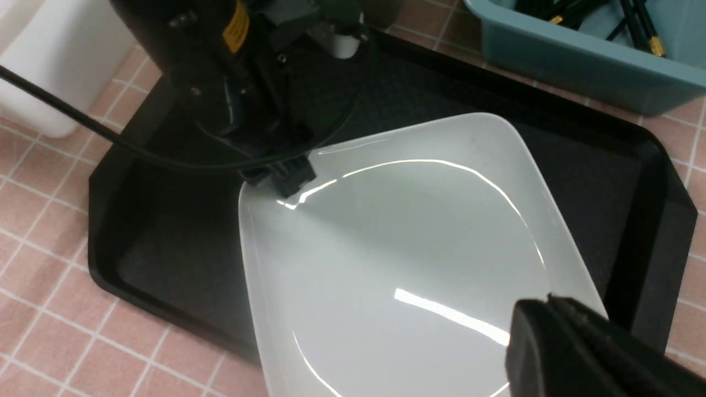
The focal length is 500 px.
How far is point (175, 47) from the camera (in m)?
0.257
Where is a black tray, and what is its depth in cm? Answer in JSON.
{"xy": [162, 232], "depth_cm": 41.0}
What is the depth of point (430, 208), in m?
0.409
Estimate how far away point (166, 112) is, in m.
0.416
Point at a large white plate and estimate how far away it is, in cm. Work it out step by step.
Position in the image: (395, 258)
Edge pixels: (251, 308), (570, 235)
Size in pixels = sqrt((570 - 251)**2 + (308 - 235)**2) = 327 px
Actual size ~ 25.4 cm
Distance from the camera = focal length * actual size / size in pixels = 500 * 25.4 / 327 = 38.8 cm
